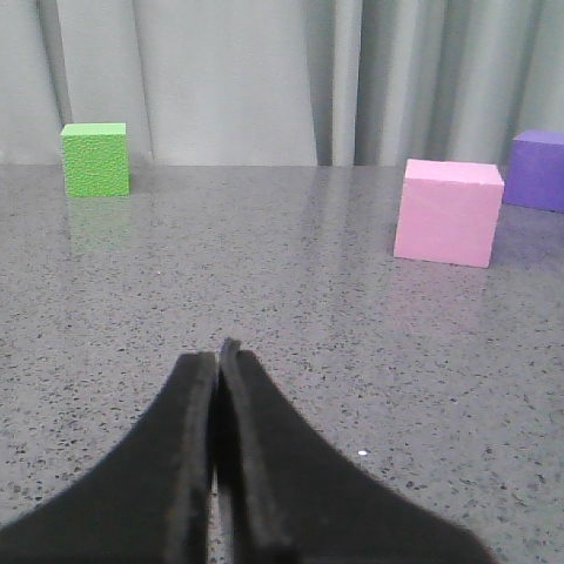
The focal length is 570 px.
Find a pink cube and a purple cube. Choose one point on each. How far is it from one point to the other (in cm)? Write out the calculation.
Pink cube: at (451, 199), depth: about 39.2 cm
Purple cube: at (550, 161), depth: about 50.9 cm
Difference across the image: about 14.0 cm
Depth difference = 50.9 - 39.2 = 11.7 cm
Distance = sqrt(difference across the image^2 + depth difference^2) = sqrt(14.0^2 + 11.7^2) = 18.2 cm
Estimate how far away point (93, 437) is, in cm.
24.1
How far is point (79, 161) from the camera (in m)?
0.549
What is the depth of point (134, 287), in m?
0.378
